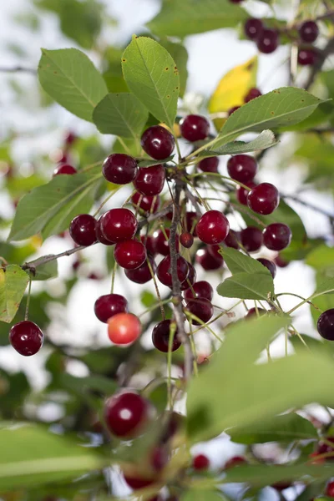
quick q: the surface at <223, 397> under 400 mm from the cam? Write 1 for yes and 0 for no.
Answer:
1
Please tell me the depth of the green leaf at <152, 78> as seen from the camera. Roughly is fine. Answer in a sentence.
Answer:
The z-distance from the camera to the green leaf at <152, 78> is 409 mm.
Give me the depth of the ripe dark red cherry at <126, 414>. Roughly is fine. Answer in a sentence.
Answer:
From where the picture was taken, the ripe dark red cherry at <126, 414> is about 302 mm away.
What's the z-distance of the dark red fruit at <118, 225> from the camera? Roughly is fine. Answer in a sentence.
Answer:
In this image, the depth of the dark red fruit at <118, 225> is roughly 390 mm.
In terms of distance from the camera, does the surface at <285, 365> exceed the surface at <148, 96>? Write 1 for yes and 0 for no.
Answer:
0
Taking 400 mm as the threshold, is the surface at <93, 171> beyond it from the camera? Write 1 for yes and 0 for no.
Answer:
1
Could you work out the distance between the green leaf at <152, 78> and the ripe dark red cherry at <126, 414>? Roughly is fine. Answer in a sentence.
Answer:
As the crow flies, the green leaf at <152, 78> to the ripe dark red cherry at <126, 414> is 188 mm.
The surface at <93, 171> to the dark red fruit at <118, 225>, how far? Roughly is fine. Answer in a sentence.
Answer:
The direct distance between the surface at <93, 171> and the dark red fruit at <118, 225> works out to 101 mm.
